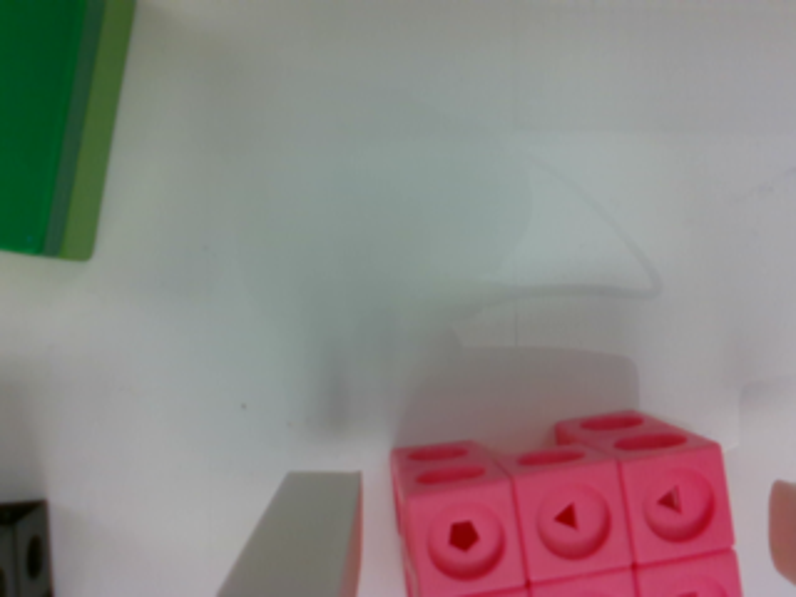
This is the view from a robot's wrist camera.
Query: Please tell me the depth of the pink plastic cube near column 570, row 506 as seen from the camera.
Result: Roughly 13.6 centimeters
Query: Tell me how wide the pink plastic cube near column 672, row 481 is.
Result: Roughly 1.9 centimeters
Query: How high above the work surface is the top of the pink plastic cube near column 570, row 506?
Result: Roughly 3.7 centimeters
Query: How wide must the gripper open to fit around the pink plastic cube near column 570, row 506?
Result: Roughly 1.9 centimeters
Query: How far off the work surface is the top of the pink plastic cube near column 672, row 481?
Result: Roughly 3.7 centimeters
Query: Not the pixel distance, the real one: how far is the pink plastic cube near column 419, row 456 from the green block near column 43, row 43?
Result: Roughly 10.6 centimeters
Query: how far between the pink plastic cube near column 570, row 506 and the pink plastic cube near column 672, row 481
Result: Roughly 1.9 centimeters
